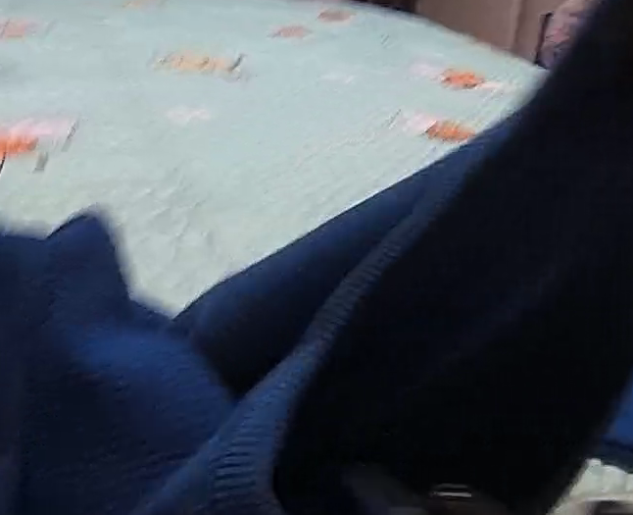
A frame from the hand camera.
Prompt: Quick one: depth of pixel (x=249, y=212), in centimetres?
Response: That's 51.9 cm.

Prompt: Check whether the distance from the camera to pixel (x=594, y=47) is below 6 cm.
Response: No

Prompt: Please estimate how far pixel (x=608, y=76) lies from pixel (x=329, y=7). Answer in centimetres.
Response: roughly 174.1 cm

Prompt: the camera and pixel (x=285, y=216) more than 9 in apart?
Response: Yes

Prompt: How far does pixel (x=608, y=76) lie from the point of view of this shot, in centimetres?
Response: Roughly 14.0 cm from the viewpoint.

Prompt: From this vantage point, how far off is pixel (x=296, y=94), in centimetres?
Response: Roughly 87.9 cm from the viewpoint.

